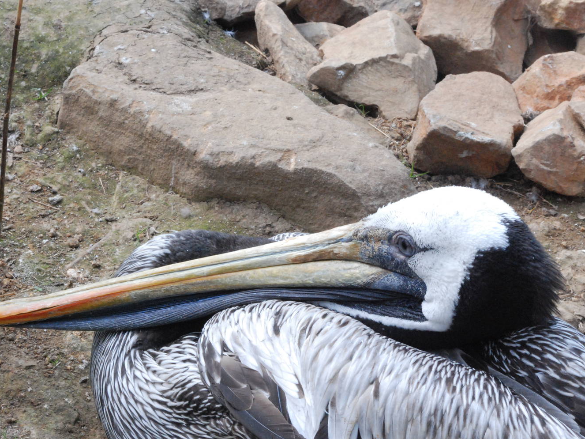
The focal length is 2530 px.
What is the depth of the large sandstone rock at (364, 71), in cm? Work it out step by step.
Edges: (328, 39), (433, 88)
Actual size ≈ 14.1 cm
Size in the image = √((433 - 328)² + (88 - 39)²) = 116 px
Depth = focal length × actual size / size in the image = 2530 × 14.1 / 116 = 307.5 cm
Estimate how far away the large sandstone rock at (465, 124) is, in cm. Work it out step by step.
Edges: (413, 129), (523, 129)
Actual size ≈ 12.9 cm
Size in the image = 523 - 413 = 110 px
Depth = focal length × actual size / size in the image = 2530 × 12.9 / 110 = 296.7 cm
